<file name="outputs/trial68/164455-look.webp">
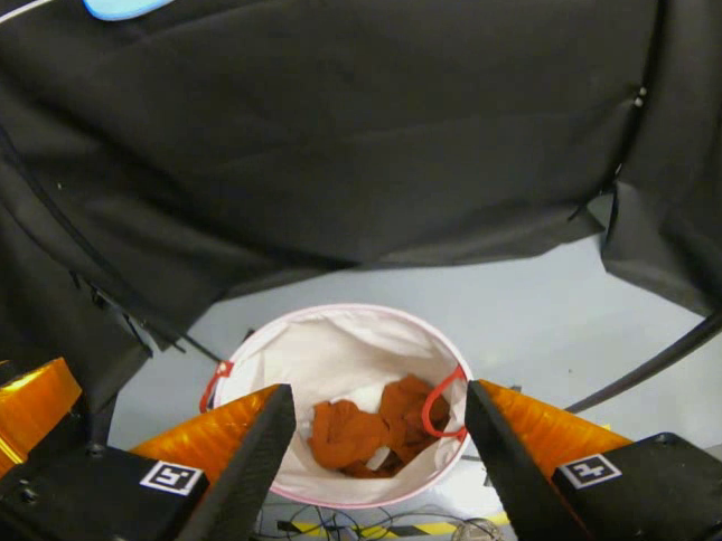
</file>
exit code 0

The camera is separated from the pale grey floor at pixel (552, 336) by 97.0 centimeters.
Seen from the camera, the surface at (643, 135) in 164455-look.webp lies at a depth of 71.5 centimeters.
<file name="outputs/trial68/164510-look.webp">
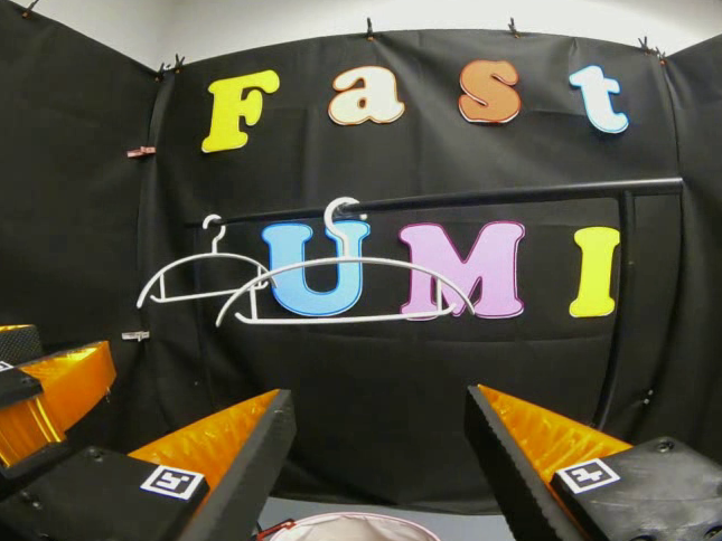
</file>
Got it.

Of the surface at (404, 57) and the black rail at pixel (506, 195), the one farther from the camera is the surface at (404, 57).
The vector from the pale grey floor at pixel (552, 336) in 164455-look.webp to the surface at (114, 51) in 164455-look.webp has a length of 137.4 centimeters.
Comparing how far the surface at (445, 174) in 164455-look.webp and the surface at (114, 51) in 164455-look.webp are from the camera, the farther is the surface at (445, 174) in 164455-look.webp.
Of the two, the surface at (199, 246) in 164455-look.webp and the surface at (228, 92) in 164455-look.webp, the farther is the surface at (199, 246) in 164455-look.webp.
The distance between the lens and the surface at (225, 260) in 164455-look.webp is 103.3 centimeters.
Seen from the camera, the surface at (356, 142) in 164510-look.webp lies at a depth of 101.9 centimeters.
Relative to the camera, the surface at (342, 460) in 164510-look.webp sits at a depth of 105.5 centimeters.
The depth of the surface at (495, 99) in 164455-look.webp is 64.4 centimeters.
